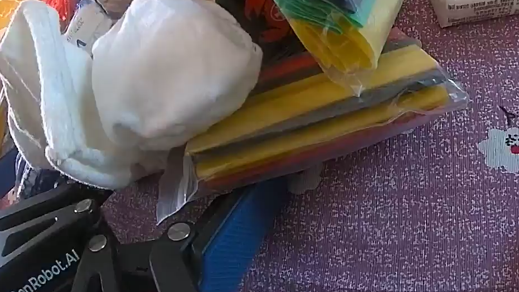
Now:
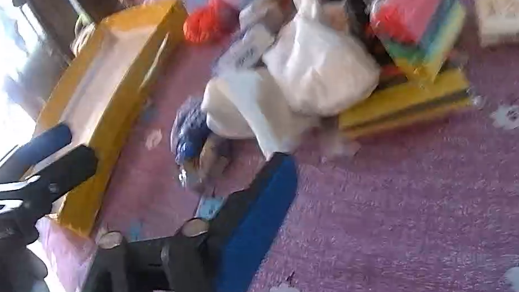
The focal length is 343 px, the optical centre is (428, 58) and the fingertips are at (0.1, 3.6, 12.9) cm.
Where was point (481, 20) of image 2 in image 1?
out of view
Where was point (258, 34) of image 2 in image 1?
[89, 16]
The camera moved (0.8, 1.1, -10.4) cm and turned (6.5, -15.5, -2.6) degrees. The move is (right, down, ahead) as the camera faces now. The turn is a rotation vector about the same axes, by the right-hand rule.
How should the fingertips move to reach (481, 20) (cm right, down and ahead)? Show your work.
Match in image 1: out of view, so can't triangulate
Depth by eye ≈ 24.9 cm
Right of the camera = (x - centre x) × depth / focal length = (481 - 428) × 24.9 / 343 = 3.8 cm
Down from the camera = (y - centre y) × depth / focal length = (20 - 58) × 24.9 / 343 = -2.8 cm
From the fingertips = (right, down, depth) - fingertips = (3.8, -2.8, 24.9) - (0.1, 3.6, 12.9) = (3.7, -6.4, 12.0) cm
Between the fingers? no
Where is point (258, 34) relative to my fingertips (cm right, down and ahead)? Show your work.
Match in image 1: (89, 16)
Lens distortion: too large to triangulate
Depth by eye ≈ 23.8 cm
Right of the camera ≈ -12.9 cm
Down from the camera ≈ -1.9 cm
From the fingertips = (right, down, depth) - fingertips = (-12.9, -1.9, 23.8) - (0.1, 3.6, 12.9) = (-13.0, -5.5, 10.9) cm
Between the fingers? no
